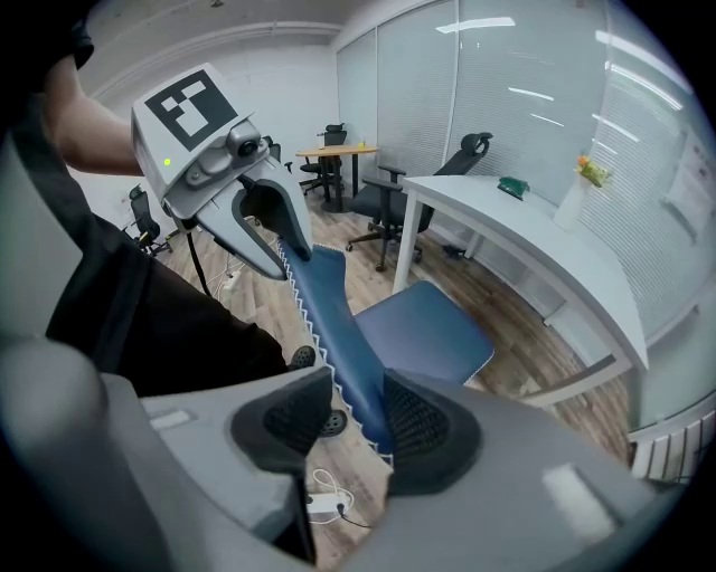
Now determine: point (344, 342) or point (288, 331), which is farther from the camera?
point (288, 331)
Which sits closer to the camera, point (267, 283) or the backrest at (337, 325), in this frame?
backrest at (337, 325)
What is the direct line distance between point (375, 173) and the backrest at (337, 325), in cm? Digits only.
257.8
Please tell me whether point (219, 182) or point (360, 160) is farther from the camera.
point (360, 160)
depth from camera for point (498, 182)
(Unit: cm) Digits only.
77.1
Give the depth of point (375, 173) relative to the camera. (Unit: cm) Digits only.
212.0
